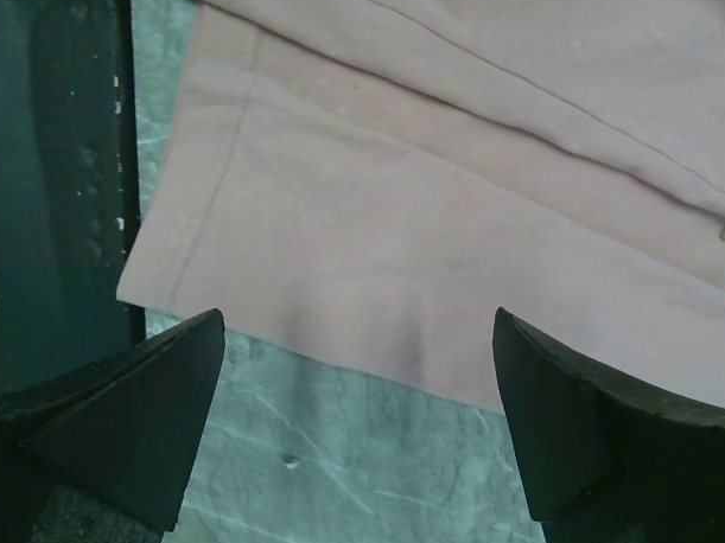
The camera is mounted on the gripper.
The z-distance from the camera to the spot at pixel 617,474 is 2.8 in.
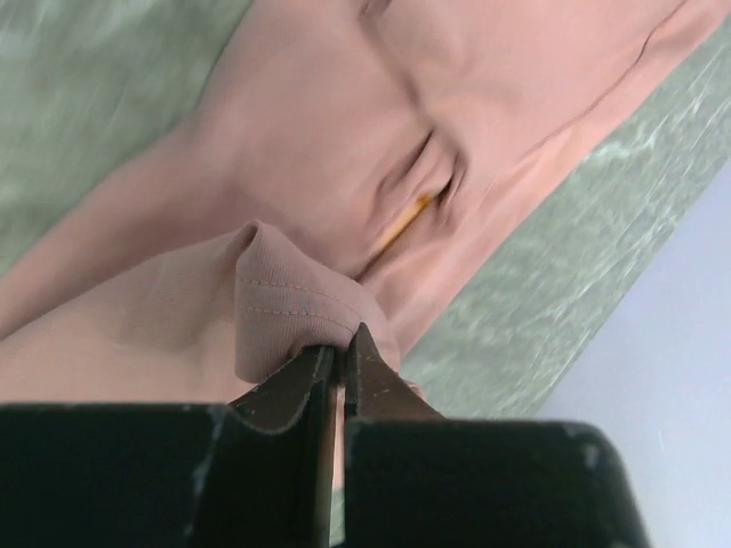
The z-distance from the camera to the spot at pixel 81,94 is 5.6 in.
